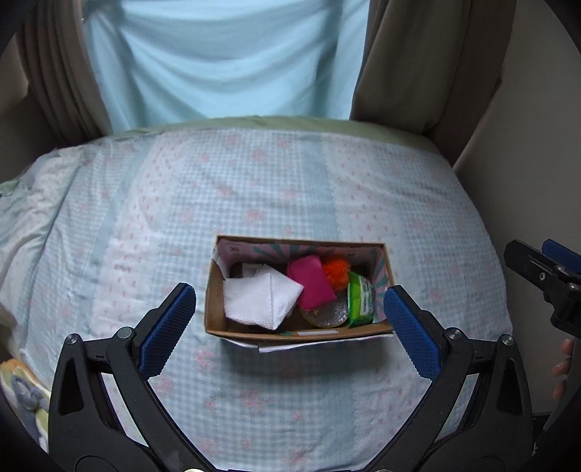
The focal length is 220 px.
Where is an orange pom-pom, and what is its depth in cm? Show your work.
Position in the image: (336, 266)
Opposite edges: (331, 255), (346, 288)
Size in the image = sqrt((346 - 331)**2 + (288 - 255)**2) = 36 px
True size ~ 6.7 cm
Depth = focal length * true size / size in the image = 220 * 6.7 / 36 = 40.9 cm
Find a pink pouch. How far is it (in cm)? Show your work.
Position in the image: (305, 271)
Opposite edges: (301, 258), (319, 307)
Size in the image = sqrt((319 - 301)**2 + (307 - 258)**2) = 52 px
True size ~ 9.3 cm
Depth = focal length * true size / size in the image = 220 * 9.3 / 52 = 39.3 cm
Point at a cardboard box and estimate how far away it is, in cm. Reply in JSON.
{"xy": [232, 251], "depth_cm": 40.9}
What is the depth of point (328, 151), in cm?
65.3
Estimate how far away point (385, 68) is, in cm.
58.6
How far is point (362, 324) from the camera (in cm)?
37.9
